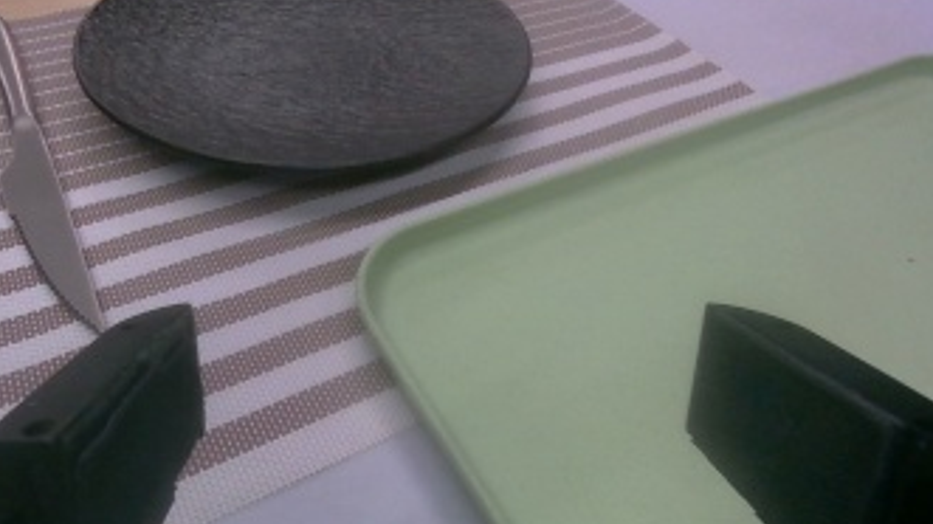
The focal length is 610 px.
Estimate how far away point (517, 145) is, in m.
0.276
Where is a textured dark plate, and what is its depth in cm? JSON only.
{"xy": [303, 54], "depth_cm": 30.2}
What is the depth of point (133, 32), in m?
0.288
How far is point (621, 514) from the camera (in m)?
0.169
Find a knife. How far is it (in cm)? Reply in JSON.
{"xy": [35, 181], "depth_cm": 23.7}
